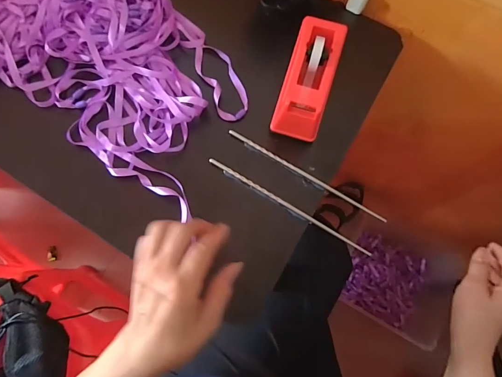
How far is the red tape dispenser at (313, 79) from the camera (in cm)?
45.1
